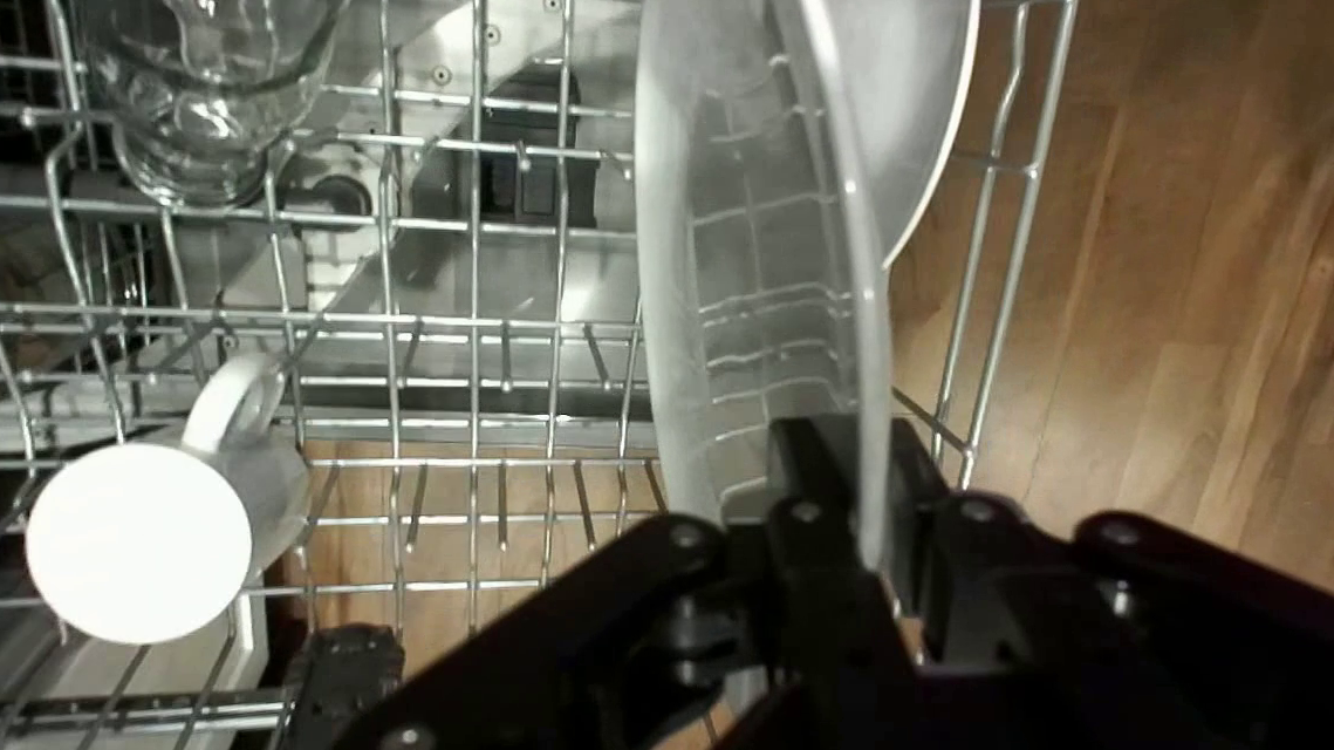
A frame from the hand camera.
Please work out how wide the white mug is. 73 mm
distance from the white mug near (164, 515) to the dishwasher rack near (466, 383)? 155 mm
